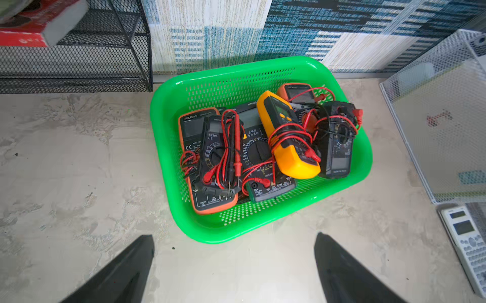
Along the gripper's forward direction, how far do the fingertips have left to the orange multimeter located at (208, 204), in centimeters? Approximately 13 cm.
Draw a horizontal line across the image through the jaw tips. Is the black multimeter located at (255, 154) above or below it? The black multimeter located at (255, 154) appears above the jaw tips in the image.
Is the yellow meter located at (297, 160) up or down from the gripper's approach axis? The gripper should go down.
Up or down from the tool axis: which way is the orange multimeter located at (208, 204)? It's down in the gripper's frame.
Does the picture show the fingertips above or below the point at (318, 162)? The fingertips appear below the point at (318, 162) in the picture.
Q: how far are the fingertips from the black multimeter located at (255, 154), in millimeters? approx 192 mm
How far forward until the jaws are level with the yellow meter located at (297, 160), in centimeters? 12 cm forward.
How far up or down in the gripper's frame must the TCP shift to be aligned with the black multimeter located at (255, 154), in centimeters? Move 5 cm down.
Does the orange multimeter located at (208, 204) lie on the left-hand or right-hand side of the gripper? Left, as far as I can tell.
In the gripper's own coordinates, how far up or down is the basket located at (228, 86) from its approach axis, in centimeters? Move the gripper 4 cm up.
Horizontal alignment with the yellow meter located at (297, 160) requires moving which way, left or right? My answer: right.
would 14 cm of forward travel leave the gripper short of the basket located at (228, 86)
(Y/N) Y
